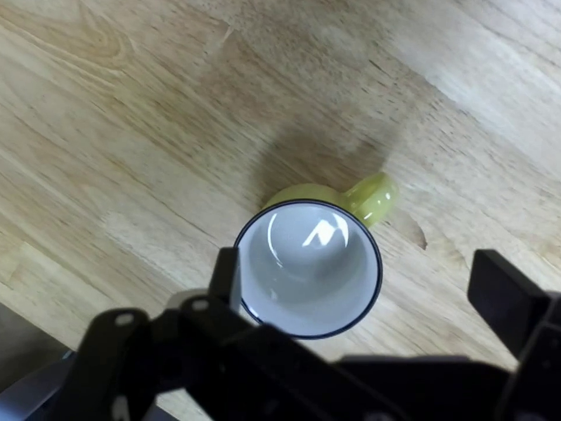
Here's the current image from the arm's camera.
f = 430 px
how far is the handle @ (377,198) from the spot at pixel (238,147) in real life
(Unit: mm) -> Roughly 121 mm
the camera and the handle @ (377,198) more than 200 mm apart? Yes or no? -> Yes
Distance of the spot at pixel (419,78) from the lens (mm)? -> Roughly 317 mm
Along the viewing direction, how far away is the spot at pixel (238,147) (mm)? -> Roughly 342 mm
